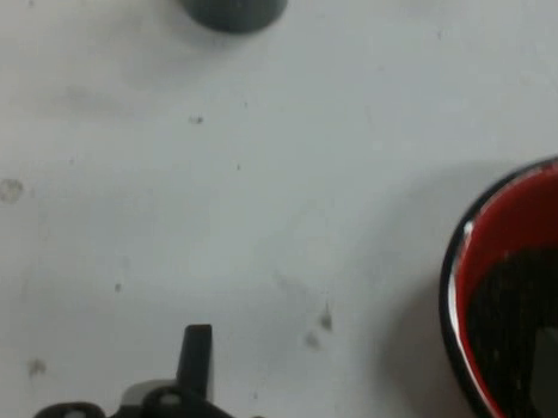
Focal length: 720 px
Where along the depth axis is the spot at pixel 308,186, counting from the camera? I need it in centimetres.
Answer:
37.5 centimetres.
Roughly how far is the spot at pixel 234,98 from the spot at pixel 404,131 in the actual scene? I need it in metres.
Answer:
0.095 metres.
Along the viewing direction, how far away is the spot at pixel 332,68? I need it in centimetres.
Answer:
41.5 centimetres.
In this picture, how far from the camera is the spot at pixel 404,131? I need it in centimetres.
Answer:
39.6 centimetres.
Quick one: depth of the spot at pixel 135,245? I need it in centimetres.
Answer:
35.2 centimetres.
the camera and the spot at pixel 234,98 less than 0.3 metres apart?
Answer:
No.
